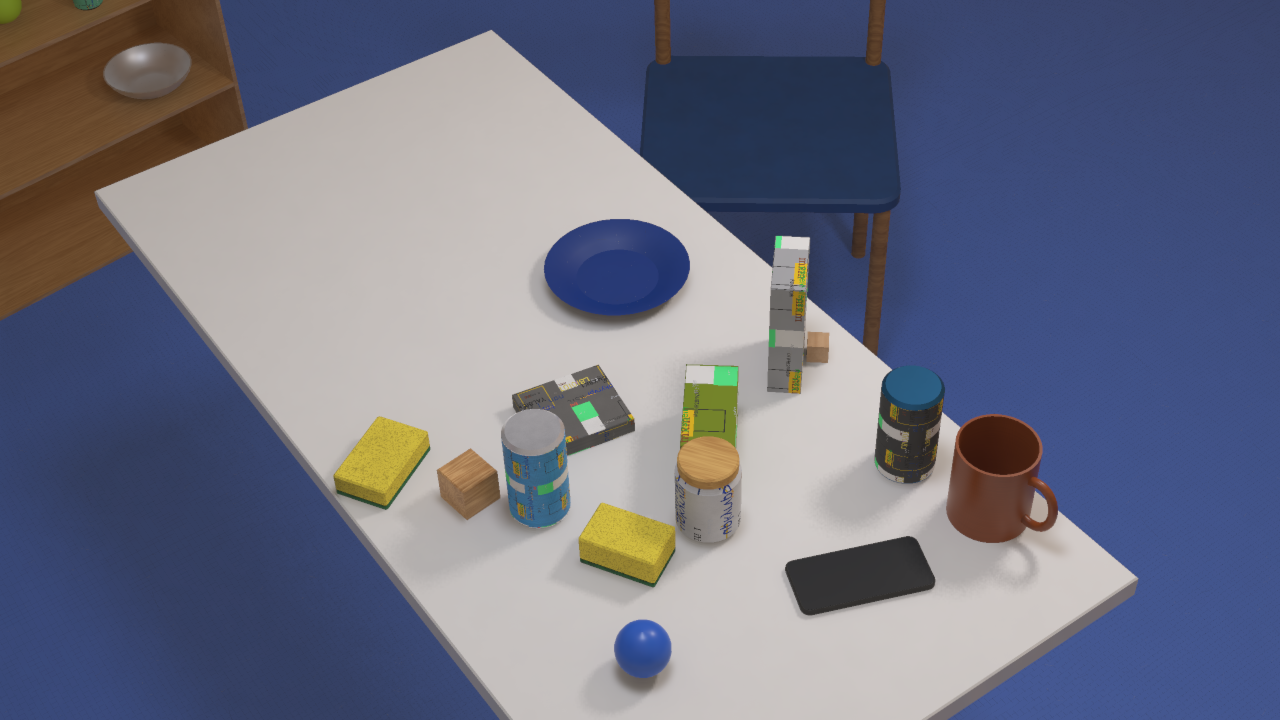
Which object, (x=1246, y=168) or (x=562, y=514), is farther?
(x=1246, y=168)

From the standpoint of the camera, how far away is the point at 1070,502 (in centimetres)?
305.9

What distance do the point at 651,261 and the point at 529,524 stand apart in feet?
1.459

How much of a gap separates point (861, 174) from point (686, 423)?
119.8 centimetres

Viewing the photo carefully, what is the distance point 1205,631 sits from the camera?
285.7 centimetres

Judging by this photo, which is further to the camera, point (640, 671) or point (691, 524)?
point (691, 524)

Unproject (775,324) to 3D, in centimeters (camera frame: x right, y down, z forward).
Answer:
(14.9, -3.9, 195.5)

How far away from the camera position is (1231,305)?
3402 mm

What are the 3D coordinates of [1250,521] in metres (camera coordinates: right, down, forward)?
(1.036, 0.274, 3.018)

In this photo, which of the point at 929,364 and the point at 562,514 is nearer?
the point at 562,514

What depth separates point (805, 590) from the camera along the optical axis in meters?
1.814

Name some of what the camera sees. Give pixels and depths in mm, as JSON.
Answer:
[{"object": "can", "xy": [536, 468], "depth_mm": 1822}, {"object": "plate", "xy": [617, 267], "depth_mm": 2184}]

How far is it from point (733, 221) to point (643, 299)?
1.509m

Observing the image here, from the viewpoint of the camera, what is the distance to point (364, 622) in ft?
9.564

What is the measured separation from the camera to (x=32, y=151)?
3411 millimetres

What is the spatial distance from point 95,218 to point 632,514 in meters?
2.179

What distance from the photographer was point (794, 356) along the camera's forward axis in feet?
6.513

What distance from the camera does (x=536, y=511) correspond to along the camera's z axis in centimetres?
186.9
